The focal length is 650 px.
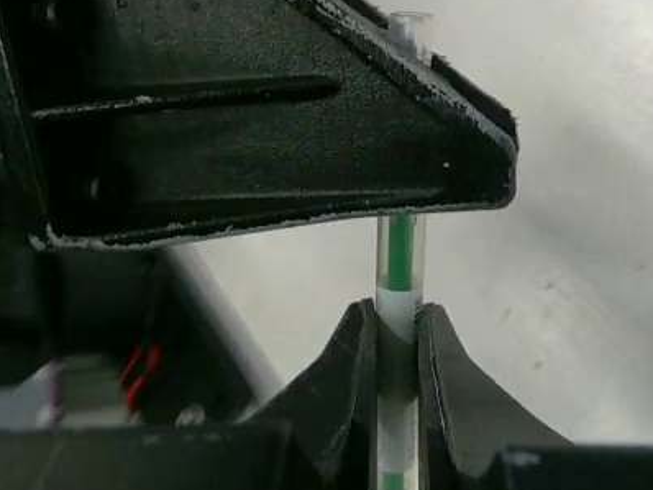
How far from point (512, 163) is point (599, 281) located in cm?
15.5

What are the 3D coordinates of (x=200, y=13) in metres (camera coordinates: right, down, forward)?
(-0.020, -0.037, 0.103)

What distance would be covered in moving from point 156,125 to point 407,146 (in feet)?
0.136

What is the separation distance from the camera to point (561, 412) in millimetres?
244

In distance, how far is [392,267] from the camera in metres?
0.133

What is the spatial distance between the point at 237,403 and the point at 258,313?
1.81 inches

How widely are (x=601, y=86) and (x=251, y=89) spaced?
190 mm

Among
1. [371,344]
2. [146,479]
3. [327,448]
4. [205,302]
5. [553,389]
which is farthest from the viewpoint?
[205,302]

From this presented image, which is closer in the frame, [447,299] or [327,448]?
[327,448]

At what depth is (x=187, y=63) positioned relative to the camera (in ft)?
0.348

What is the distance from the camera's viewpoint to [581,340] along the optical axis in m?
0.242

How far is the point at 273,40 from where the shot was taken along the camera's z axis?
4.04 inches

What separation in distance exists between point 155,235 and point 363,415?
0.155 ft

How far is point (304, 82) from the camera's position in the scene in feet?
0.338

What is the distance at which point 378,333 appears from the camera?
0.134 metres

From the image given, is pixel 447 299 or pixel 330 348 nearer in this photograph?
pixel 330 348

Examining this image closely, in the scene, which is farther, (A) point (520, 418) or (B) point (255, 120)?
(B) point (255, 120)

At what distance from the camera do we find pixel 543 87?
0.260 metres

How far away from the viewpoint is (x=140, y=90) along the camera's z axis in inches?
4.21

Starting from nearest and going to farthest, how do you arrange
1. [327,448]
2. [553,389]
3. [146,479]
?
[146,479] < [327,448] < [553,389]

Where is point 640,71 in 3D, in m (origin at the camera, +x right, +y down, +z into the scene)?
(0.122, -0.068, 0.236)

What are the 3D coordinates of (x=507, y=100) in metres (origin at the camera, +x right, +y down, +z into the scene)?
(0.078, -0.062, 0.269)
